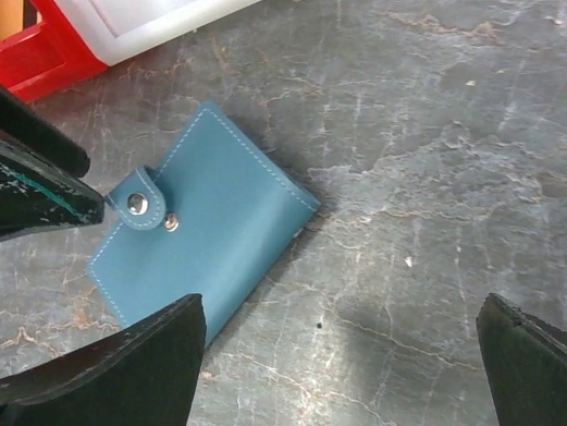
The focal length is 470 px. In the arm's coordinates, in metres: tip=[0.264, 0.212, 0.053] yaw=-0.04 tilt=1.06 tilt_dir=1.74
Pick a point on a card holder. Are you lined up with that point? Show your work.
Card holder: at (214, 210)
Going straight down, the gripper lands at: (381, 304)
Gap right in the image ≈ -0.068 m
Gap up in the image ≈ 0.040 m
Image right, in the arm's axes = (cos(yaw), sin(yaw)) = (cos(-0.04), sin(-0.04)) = (0.999, -0.040)
Image up, in the arm's axes = (-sin(yaw), cos(yaw)) = (0.040, 0.999)
Move = gap right · image right + gap up · image up = -0.068 · (0.999, -0.040) + 0.040 · (0.040, 0.999) = (-0.066, 0.043) m
Target = tip + move = (0.264, 0.212) + (-0.066, 0.043) = (0.198, 0.255) m
Length of the move = √((-0.066)² + 0.043²) = 0.079 m
Lined up (within 0.02 m)? 0.079 ≥ 0.02, so no
